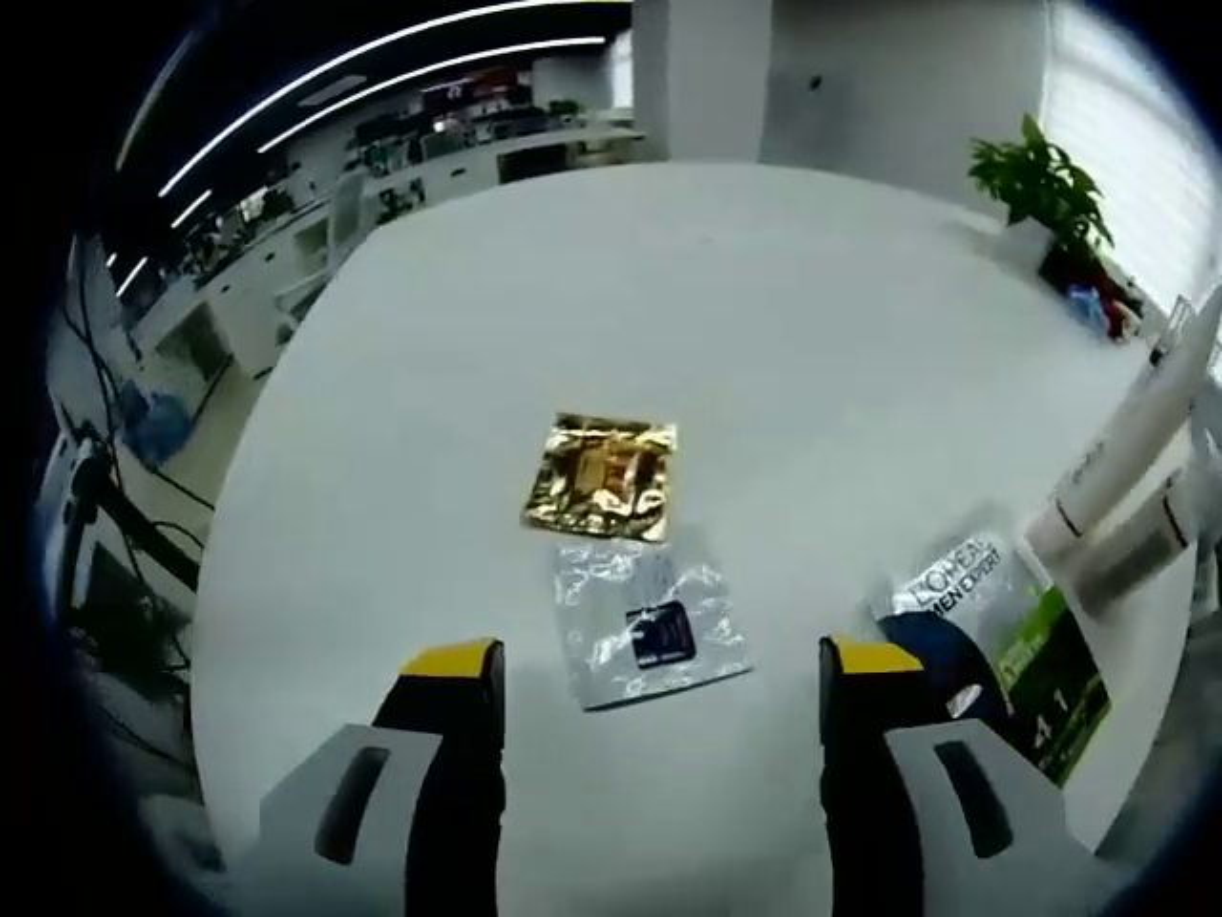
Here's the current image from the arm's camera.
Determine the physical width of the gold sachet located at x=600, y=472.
I'd say 2.4 in.
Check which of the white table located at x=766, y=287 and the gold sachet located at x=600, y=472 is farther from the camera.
The white table lies farther out.
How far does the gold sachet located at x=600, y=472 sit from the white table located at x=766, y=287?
Straight line: 8.9 in.
